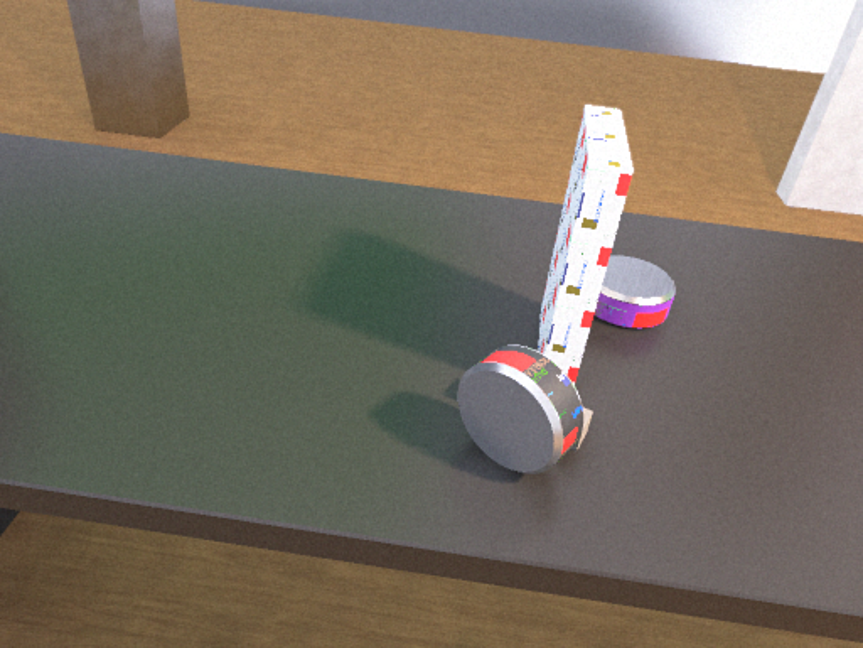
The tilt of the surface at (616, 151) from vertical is 90 deg.
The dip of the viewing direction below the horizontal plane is 36 deg.
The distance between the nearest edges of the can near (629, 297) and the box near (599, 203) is 1.8 centimetres.
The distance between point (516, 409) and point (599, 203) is 14.4 centimetres.
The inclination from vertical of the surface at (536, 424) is 0 deg.
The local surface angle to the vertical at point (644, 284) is 90 deg.
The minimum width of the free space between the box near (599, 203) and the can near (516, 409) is 4.9 centimetres.
